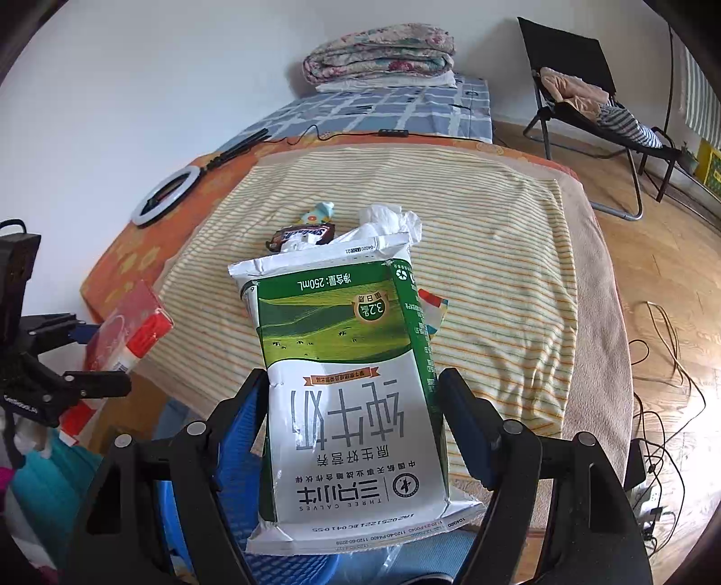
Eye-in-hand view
1. What is the depth value of the flattened green-and-white milk carton near (351, 396)?
10.0 cm
2. Where along the depth axis is pixel (322, 108), counting from the camera?
86.1 cm
3. Determine whether pixel (205, 395) is positioned farther from the camera than pixel (278, 426). True or false?
true
4. Tell me the distance from the camera to pixel (277, 106).
111.0 cm
5. How far away from the viewer does pixel (562, 245) sit?
27.5 cm
6. Pixel (496, 406) is less than 49 cm from camera, true? True or false?
true
7. Can you measure pixel (205, 395) to the flattened green-and-white milk carton near (351, 396)?
22.2 cm
